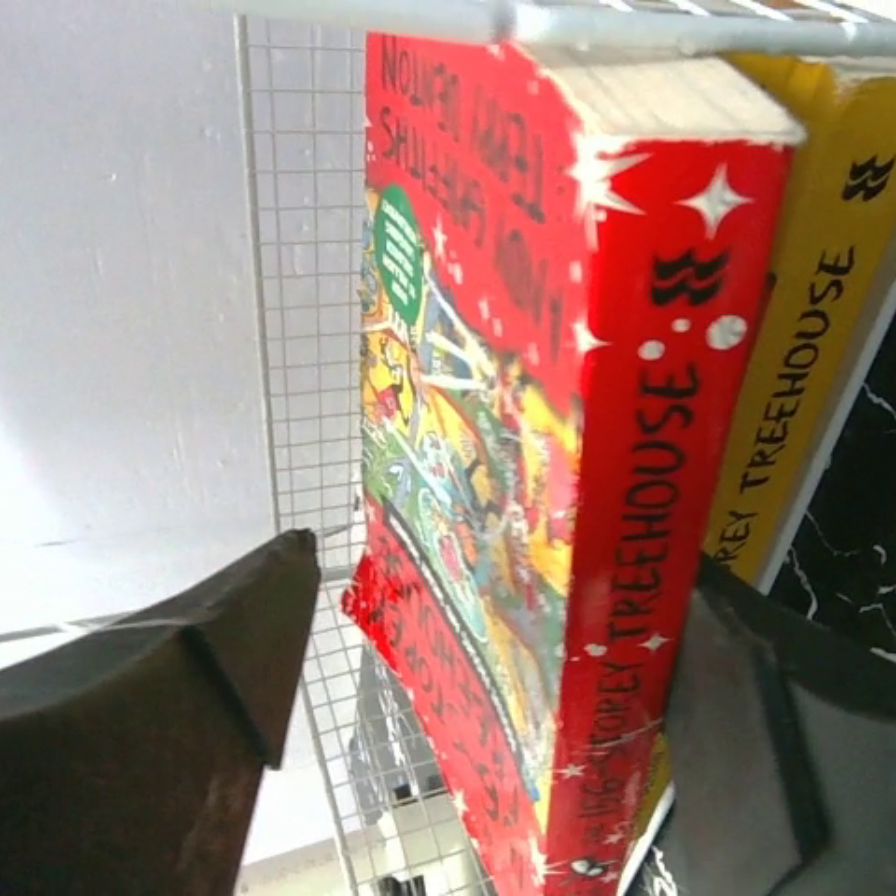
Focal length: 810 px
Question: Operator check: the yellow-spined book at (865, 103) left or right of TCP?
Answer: Right

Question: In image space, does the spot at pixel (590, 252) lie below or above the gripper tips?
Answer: Above

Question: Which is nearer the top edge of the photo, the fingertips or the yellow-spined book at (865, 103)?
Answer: The yellow-spined book at (865, 103)

